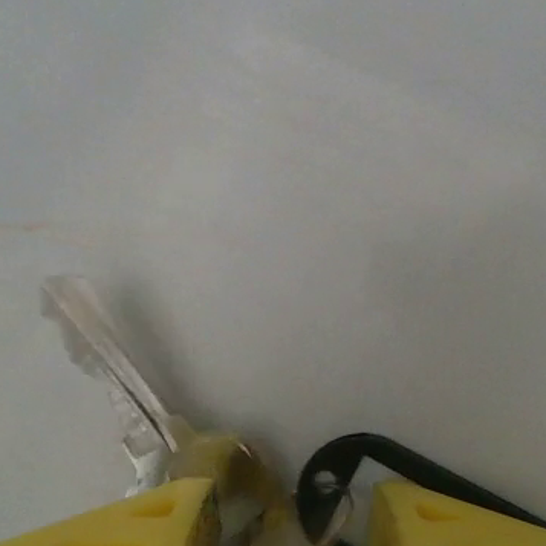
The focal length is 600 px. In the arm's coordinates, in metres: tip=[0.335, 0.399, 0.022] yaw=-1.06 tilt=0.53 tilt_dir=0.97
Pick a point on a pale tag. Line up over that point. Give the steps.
Pale tag: at (253, 500)
Going straight down, the gripper lands at: (300, 502)
Error right in the image ≈ -0.008 m
Error up in the image ≈ 0.000 m
Image right, in the arm's axes = (cos(yaw), sin(yaw)) = (cos(-1.06), sin(-1.06)) = (0.489, -0.872)
Image up, in the arm's axes = (-sin(yaw), cos(yaw)) = (0.872, 0.489)
Move = error right × image right + error up × image up = -0.008 × (0.489, -0.872) + 0.000 × (0.872, 0.489) = (-0.004, 0.007) m
Target = tip + move = (0.335, 0.399) + (-0.004, 0.007) = (0.331, 0.406) m
Distance to move = √((-0.004)² + 0.007²) = 0.008 m
Lined up already (within 0.02 m)? 0.008 < 0.02, so yes
